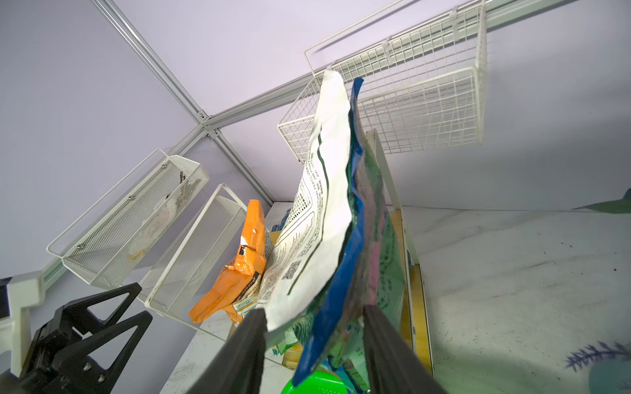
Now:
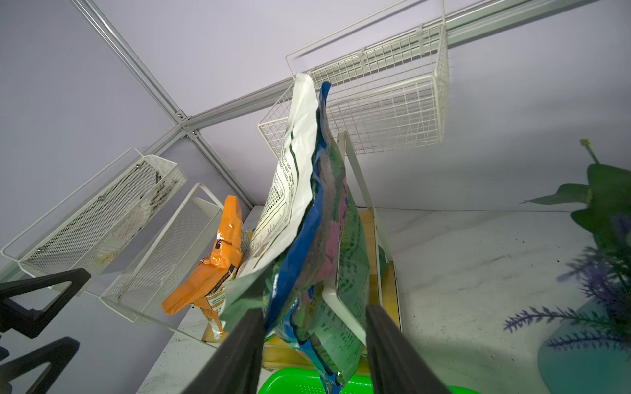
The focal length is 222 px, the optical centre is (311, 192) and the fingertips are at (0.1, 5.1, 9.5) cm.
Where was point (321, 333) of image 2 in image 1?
[355, 357]
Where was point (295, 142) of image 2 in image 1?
[324, 147]
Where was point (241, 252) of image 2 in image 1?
[265, 258]
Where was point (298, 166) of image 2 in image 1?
[328, 174]
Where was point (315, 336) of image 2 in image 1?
[349, 360]
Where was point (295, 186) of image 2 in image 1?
[325, 195]
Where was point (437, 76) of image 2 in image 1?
[478, 67]
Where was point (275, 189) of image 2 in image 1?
[302, 197]
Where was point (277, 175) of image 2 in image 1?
[304, 181]
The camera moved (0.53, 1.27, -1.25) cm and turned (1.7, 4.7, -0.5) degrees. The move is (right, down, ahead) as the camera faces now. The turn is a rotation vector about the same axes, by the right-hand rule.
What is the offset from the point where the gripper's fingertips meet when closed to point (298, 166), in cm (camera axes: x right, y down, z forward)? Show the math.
Same point in image 1: (328, 174)
Lens distortion: small, but non-square pixels can throw off triangulation
Depth by eye ~ 14.7 cm
Right of the camera = (x - centre x) * depth / focal length = (298 - 311) * 14.7 / 222 = -0.9 cm
Down from the camera = (y - centre y) * depth / focal length = (166 - 192) * 14.7 / 222 = -1.7 cm
From the fingertips = (right, down, depth) - fingertips = (-0.9, -1.7, 14.7) - (0.1, 5.1, 9.5) = (-1.0, -6.8, 5.2) cm
Would the fingertips close on that exact spot? no
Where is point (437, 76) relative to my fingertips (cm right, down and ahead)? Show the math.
Same point in image 1: (478, 67)
Lens distortion: small
Without the rotation = (478, 67) rotated by (-1.7, -4.7, 0.5) degrees = (450, 83)
Disparity in x = 450 - 437 = 13 px
Pixels from centre = 450 - 311 = 139 px
Depth = (focal length * move right - pixels from centre * move ahead) / disparity = (222 * 0.53 - 139 * (-1.25)) / 13 = (117.66 - (-173.75)) / 13 = 291.41 / 13 = 22.4 cm
Right of the camera ~ 12.7 cm
Down from the camera ~ -11.1 cm
From the fingertips = (right, down, depth) - fingertips = (12.7, -11.1, 22.4) - (0.1, 5.1, 9.5) = (12.6, -16.2, 12.9) cm
Would the fingertips close on that exact spot? no
